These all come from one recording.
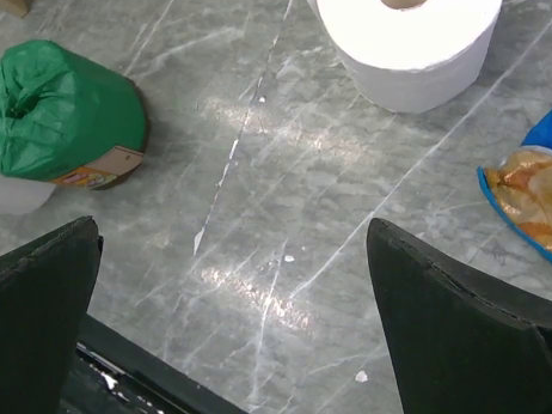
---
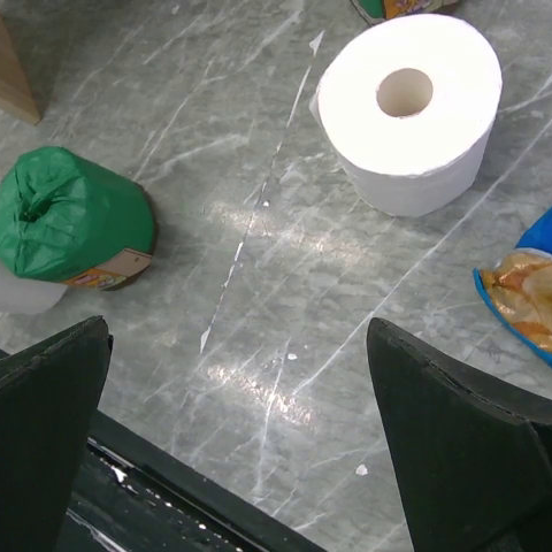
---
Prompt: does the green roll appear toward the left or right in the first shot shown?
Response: left

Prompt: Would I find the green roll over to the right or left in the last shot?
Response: left

